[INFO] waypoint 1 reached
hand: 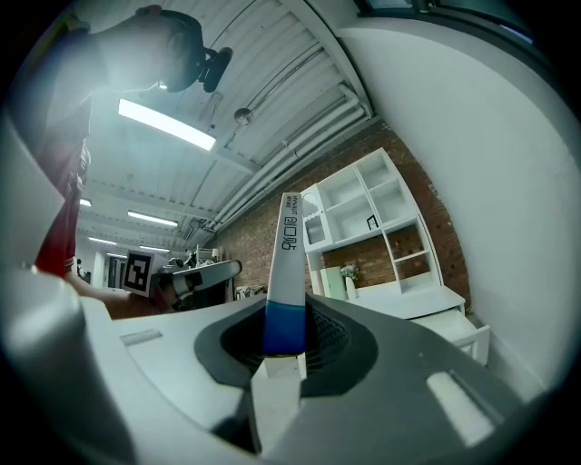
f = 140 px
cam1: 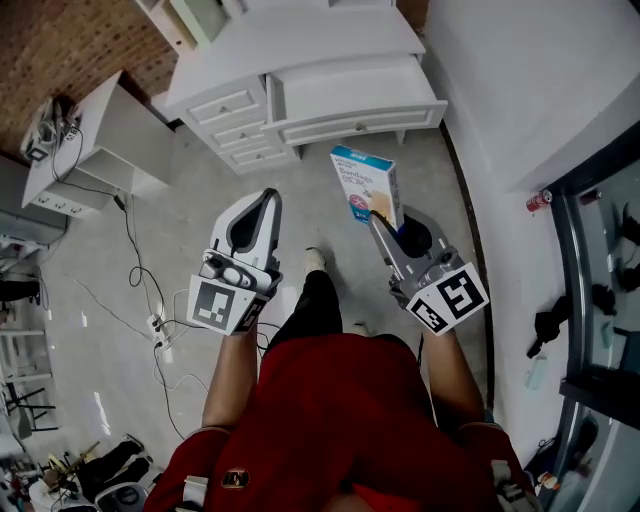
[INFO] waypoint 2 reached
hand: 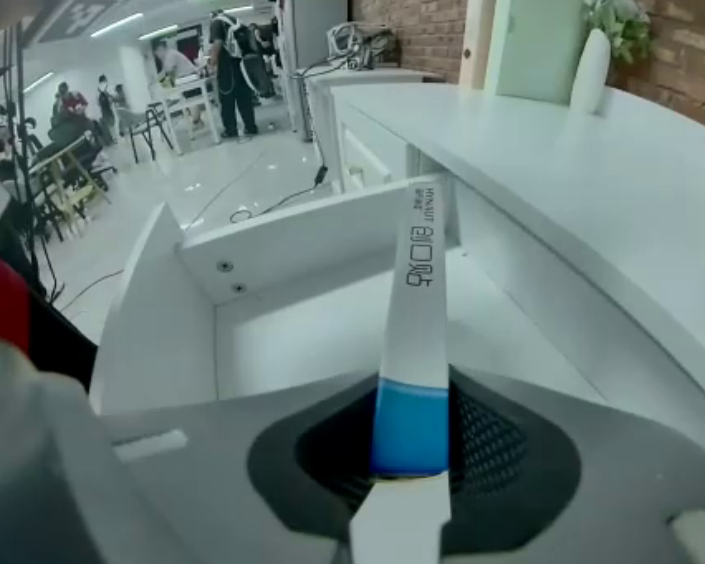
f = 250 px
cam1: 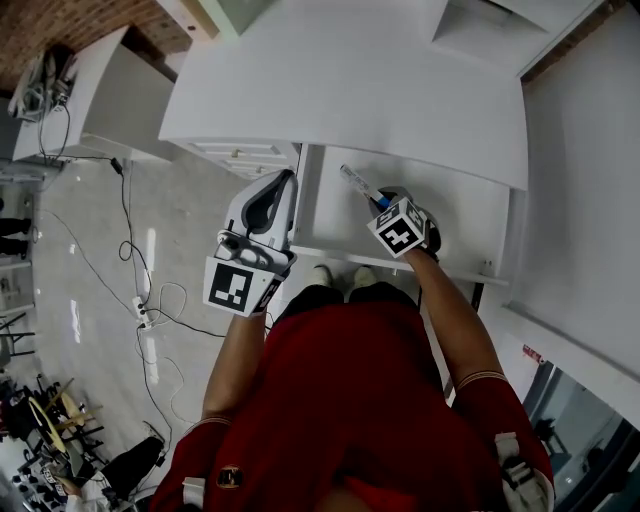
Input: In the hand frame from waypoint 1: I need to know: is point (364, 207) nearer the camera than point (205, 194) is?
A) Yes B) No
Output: A
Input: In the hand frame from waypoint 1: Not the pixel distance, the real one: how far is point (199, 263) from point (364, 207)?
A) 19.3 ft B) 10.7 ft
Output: B
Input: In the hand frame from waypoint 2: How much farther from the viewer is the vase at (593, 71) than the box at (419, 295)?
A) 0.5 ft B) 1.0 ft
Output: A
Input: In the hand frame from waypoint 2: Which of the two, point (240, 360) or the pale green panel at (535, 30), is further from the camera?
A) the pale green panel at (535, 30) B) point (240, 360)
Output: A
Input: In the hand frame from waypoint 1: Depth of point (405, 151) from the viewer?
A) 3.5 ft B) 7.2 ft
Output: A
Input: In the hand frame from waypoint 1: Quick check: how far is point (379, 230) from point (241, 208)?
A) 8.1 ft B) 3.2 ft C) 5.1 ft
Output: A
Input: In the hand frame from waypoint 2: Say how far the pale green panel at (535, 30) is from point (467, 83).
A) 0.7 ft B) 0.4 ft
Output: A
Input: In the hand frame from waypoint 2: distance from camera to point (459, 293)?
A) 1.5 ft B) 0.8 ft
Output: B
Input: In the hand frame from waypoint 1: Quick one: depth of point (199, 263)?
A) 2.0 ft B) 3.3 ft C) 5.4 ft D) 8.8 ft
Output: D
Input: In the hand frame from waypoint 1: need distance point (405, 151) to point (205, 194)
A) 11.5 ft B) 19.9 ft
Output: A
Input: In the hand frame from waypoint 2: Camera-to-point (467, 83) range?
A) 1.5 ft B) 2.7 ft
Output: A
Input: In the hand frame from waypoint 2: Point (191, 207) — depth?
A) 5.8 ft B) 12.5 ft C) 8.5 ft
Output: A
